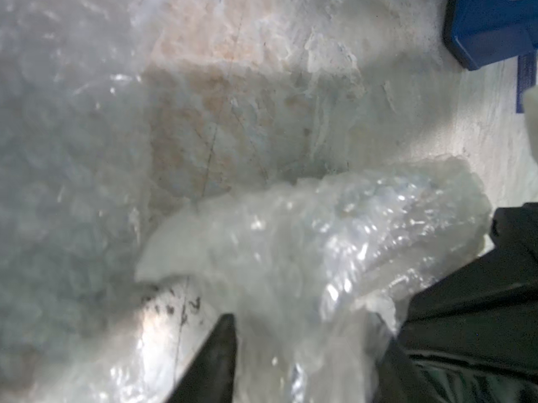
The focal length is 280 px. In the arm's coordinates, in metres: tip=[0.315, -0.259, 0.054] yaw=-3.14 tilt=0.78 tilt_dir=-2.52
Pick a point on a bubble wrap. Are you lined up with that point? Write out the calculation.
Bubble wrap: at (25, 146)
Where the gripper would land if lowered straight down: (237, 273)
Offset right in the picture ≈ -0.069 m
Offset up in the picture ≈ 0.056 m
Picture right, in the arm's axes = (cos(yaw), sin(yaw)) = (cos(-3.14), sin(-3.14)) = (-1.000, -0.002)
Picture up, in the arm's axes = (-sin(yaw), cos(yaw)) = (0.002, -1.000)
Move = offset right × picture right + offset up × picture up = -0.069 × (-1.000, -0.002) + 0.056 × (0.002, -1.000) = (0.069, -0.056) m
Goal = tip + move = (0.315, -0.259) + (0.069, -0.056) = (0.384, -0.315) m
Length of the move = √(0.069² + (-0.056)²) = 0.089 m
Lined up (within 0.02 m)? 0.089 ≥ 0.02, so no
